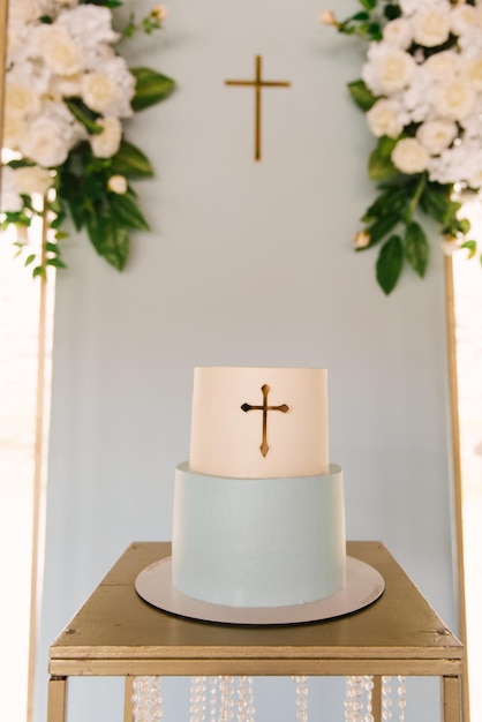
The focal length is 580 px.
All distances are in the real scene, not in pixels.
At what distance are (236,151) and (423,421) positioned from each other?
75 centimetres

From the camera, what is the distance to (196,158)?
4.43ft

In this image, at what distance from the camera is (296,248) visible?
1337 millimetres

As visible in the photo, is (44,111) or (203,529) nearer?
(203,529)

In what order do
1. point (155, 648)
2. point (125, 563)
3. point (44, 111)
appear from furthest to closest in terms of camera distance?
1. point (44, 111)
2. point (125, 563)
3. point (155, 648)

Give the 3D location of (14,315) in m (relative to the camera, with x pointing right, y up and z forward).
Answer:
(-0.50, 0.10, 1.29)

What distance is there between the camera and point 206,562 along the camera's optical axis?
711mm

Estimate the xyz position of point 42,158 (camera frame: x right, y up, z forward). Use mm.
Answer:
(-410, 417, 1203)

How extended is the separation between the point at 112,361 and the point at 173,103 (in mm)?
614

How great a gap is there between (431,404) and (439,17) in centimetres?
82

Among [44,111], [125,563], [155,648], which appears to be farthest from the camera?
[44,111]

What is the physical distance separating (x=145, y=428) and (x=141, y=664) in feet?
2.35

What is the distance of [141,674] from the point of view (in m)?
0.61

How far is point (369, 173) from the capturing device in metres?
1.30

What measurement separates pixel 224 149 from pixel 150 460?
2.40 feet

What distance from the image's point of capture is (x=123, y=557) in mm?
917

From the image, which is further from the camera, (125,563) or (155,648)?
(125,563)

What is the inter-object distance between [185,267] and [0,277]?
1.35 ft

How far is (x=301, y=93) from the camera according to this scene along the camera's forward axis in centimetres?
136

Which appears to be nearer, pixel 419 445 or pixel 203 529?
pixel 203 529

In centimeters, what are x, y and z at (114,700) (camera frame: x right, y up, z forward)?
(-26, -71, 122)

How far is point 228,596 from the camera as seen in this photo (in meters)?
0.70

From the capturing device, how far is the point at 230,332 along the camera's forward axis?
1319 mm
